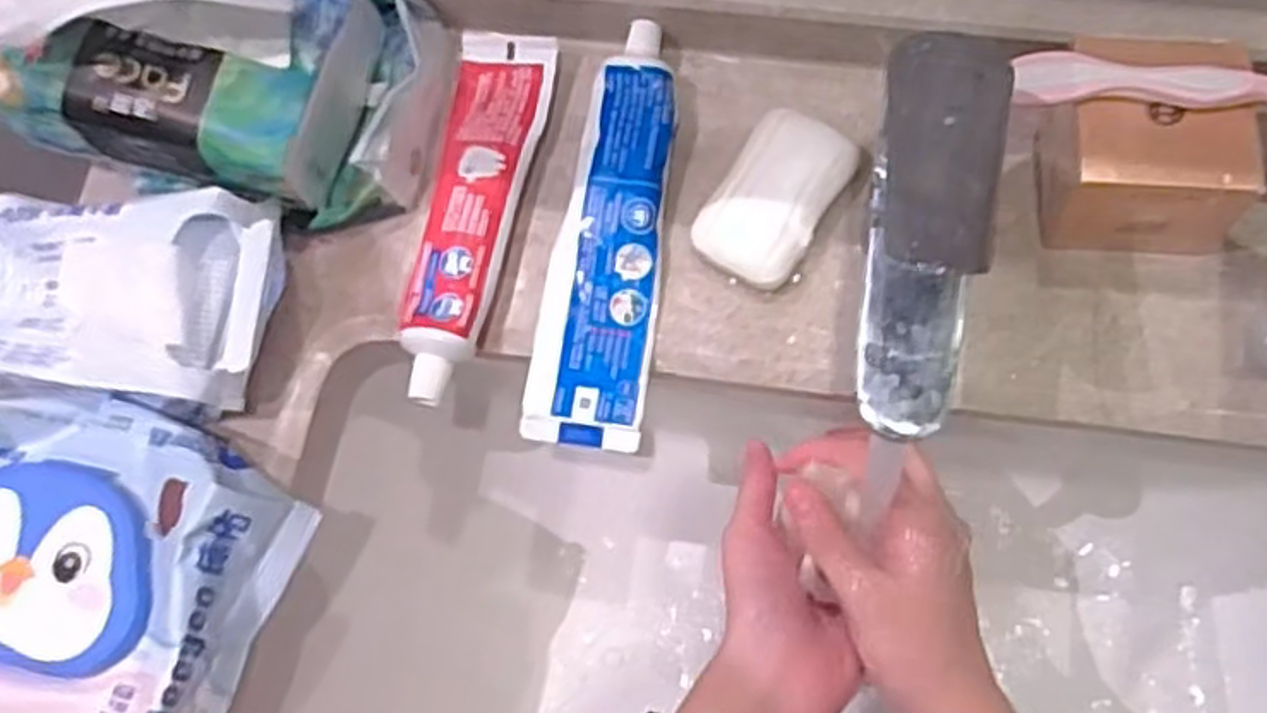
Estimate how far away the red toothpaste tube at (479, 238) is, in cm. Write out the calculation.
Edges: (516, 35), (428, 405)
Real size ≈ 17.3 cm
Size in pixels = sqrt((516 - 428)^2 + (405 - 35)^2) = 380 px
Focal length ≈ 1040 px
Distance = focal length * real size / size in pixels = 1040 * 17.3 / 380 = 47.3 cm
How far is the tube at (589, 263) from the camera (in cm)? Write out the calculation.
Edges: (638, 18), (577, 447)
Real size ≈ 19.3 cm
Size in pixels = sqrt((638 - 577)^2 + (447 - 18)^2) = 433 px
Distance = focal length * real size / size in pixels = 1040 * 19.3 / 433 = 46.4 cm
